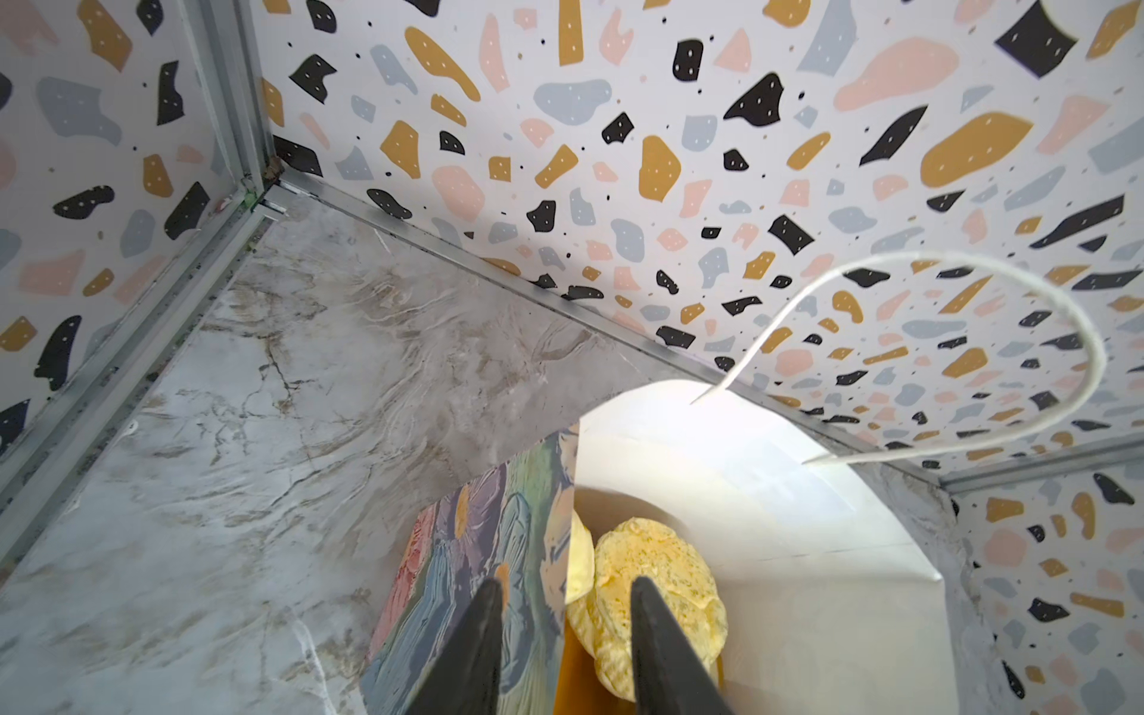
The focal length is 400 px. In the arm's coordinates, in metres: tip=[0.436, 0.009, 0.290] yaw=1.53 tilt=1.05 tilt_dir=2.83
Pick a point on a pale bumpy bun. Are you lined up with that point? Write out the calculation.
Pale bumpy bun: at (641, 547)
Going straight down, the gripper lands at: (447, 618)
Offset right in the image ~ 0.090 m
Offset up in the image ~ 0.030 m
Image right, in the arm's axes = (cos(yaw), sin(yaw)) = (cos(1.53), sin(1.53)) = (0.041, 0.999)
Image up, in the arm's axes = (-sin(yaw), cos(yaw)) = (-0.999, 0.041)
Move = offset right * image right + offset up * image up = 0.090 * (0.041, 0.999) + 0.030 * (-0.999, 0.041) = (-0.026, 0.091) m
Goal = tip + move = (0.436, 0.009) + (-0.026, 0.091) = (0.410, 0.100) m
Length of the move = sqrt((-0.026)**2 + 0.091**2) = 0.095 m
Lined up (within 0.02 m)? 0.095 >= 0.02, so no
